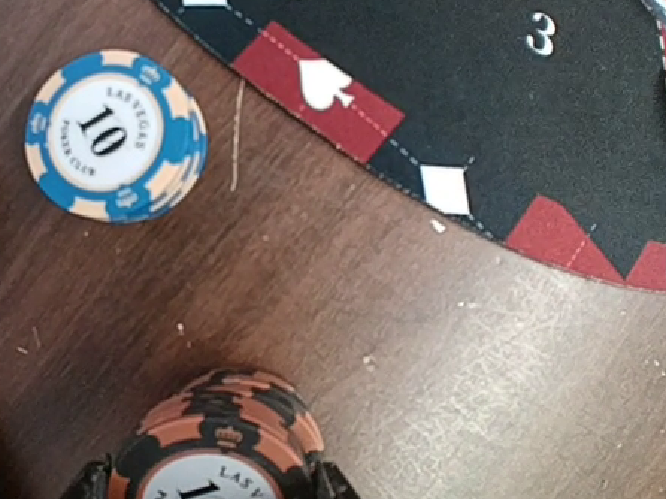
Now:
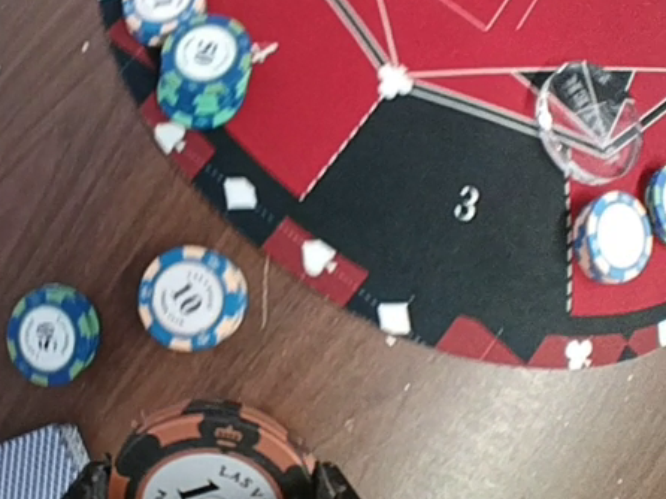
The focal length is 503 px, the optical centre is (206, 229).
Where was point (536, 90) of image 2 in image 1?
out of view
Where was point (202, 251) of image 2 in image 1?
[132, 57]
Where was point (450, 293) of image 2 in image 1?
[525, 159]
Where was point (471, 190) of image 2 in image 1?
[544, 18]
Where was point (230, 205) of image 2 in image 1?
[187, 1]
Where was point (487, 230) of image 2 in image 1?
[571, 76]
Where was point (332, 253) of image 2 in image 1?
[346, 80]
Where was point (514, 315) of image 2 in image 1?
[609, 205]
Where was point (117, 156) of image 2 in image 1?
out of view
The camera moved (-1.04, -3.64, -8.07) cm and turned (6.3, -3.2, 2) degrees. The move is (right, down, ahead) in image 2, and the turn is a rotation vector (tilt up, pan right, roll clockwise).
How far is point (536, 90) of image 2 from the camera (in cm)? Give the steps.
Same point in image 1: out of view, so can't triangulate
Estimated depth ≈ 20.0 cm
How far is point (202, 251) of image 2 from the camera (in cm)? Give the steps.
Same point in image 1: (132, 57)
Lens distortion: too large to triangulate
Estimated depth ≈ 19.8 cm
